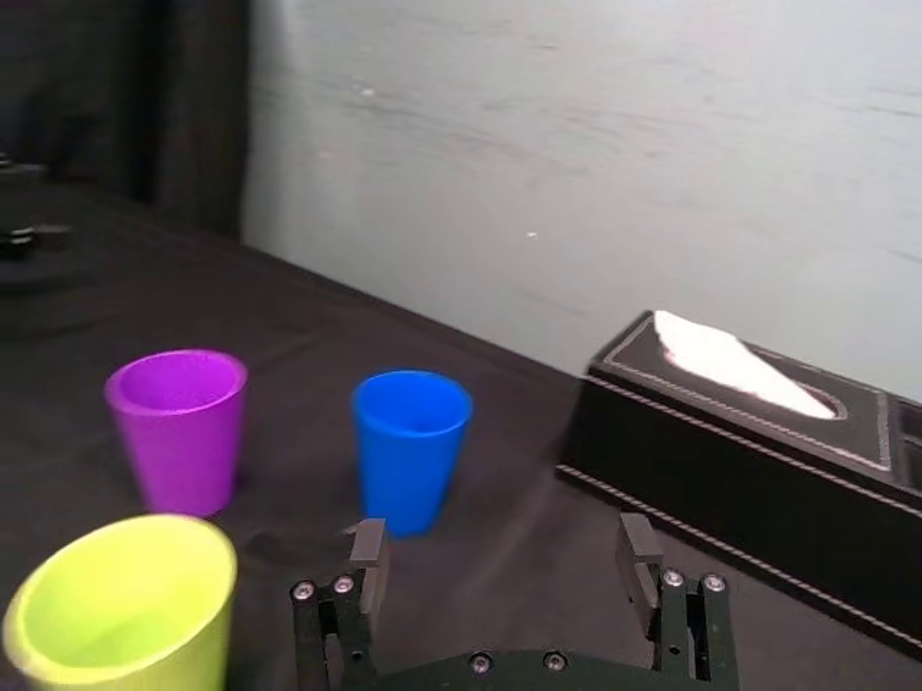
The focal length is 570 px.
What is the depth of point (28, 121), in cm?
75.0
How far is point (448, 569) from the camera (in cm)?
31.7
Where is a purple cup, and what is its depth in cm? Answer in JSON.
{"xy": [177, 399], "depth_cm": 33.1}
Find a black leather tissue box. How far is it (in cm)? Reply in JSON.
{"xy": [804, 500], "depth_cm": 31.1}
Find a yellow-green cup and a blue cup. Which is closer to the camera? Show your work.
Yellow-green cup: at (126, 612), depth ~ 22.0 cm
Blue cup: at (411, 413), depth ~ 35.0 cm
Depths: 22.0 < 35.0
Answer: yellow-green cup
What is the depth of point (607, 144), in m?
0.70
